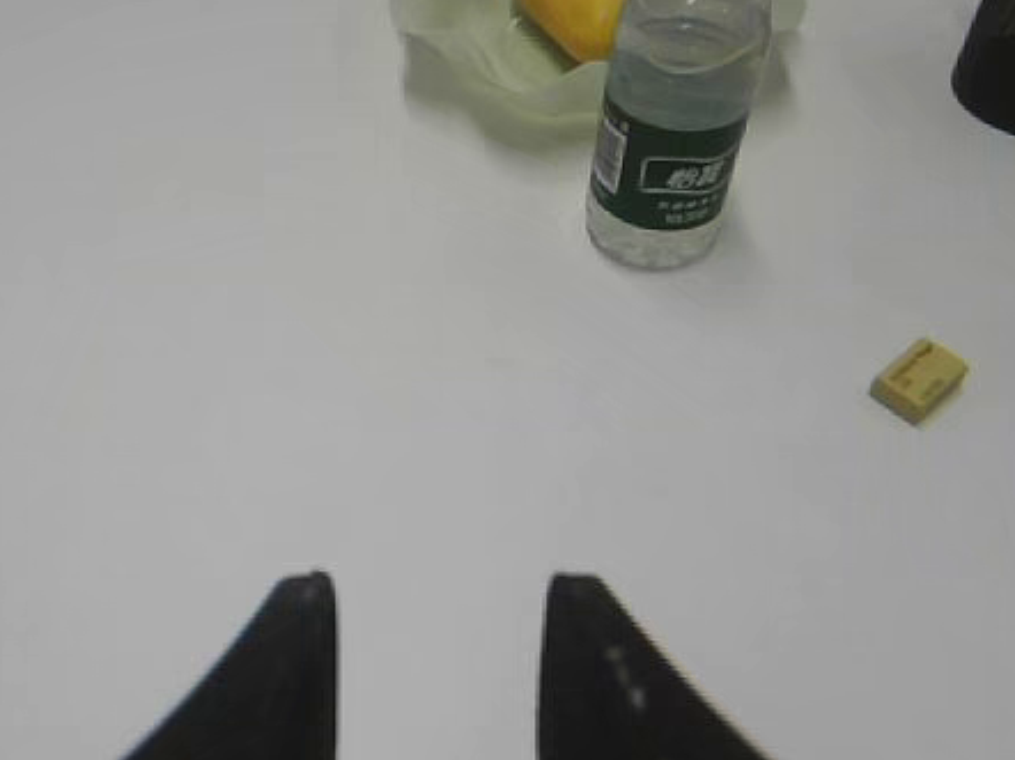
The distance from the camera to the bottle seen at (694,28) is 41 centimetres.
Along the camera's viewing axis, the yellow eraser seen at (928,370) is 44 centimetres out.
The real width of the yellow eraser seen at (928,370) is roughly 2 centimetres.
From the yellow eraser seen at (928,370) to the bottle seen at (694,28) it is 16 centimetres.
